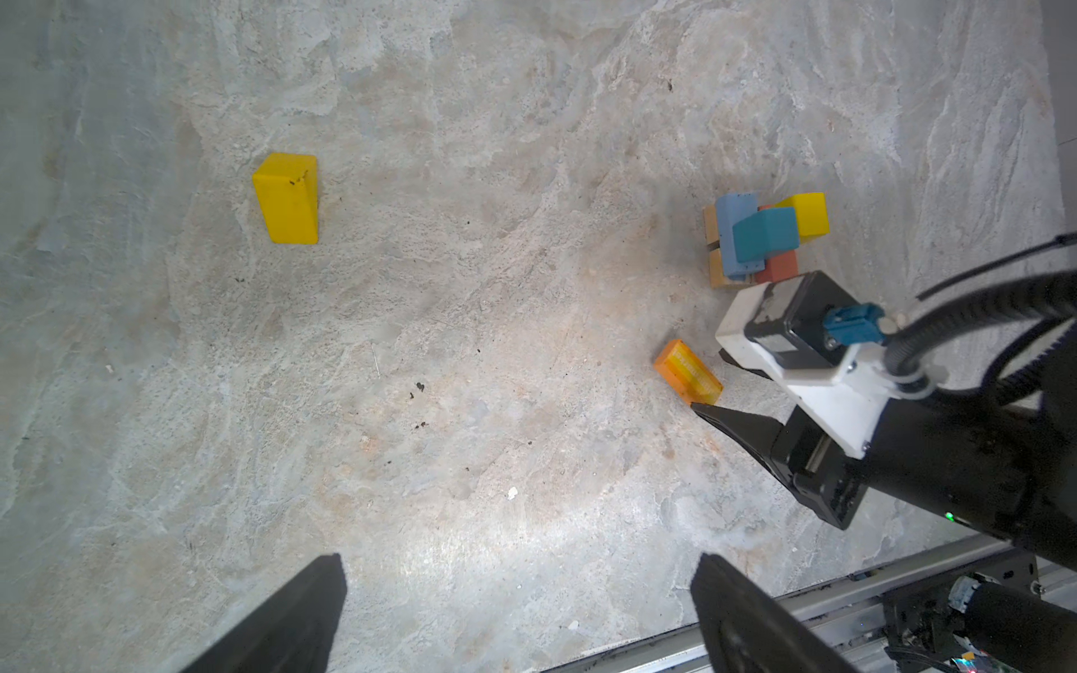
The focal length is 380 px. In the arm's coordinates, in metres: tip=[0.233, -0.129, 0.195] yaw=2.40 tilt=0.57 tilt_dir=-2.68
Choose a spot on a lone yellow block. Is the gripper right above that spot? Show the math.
Lone yellow block: at (289, 197)
Spot straight below the gripper: (459, 449)
Offset right in the image ≈ -0.110 m
Offset up in the image ≈ 0.156 m
Image right, in the arm's axes = (cos(yaw), sin(yaw)) = (cos(2.40), sin(2.40)) = (-0.737, 0.675)
Image up, in the arm's axes = (-sin(yaw), cos(yaw)) = (-0.675, -0.737)
Move = offset right × image right + offset up × image up = -0.110 × (-0.737, 0.675) + 0.156 × (-0.675, -0.737) = (-0.024, -0.189) m
New position = tip + move = (0.233, -0.129) + (-0.024, -0.189) = (0.209, -0.318) m
Length of the move = √((-0.024)² + (-0.189)²) = 0.191 m
Lined up (within 0.02 m)? 0.191 ≥ 0.02, so no
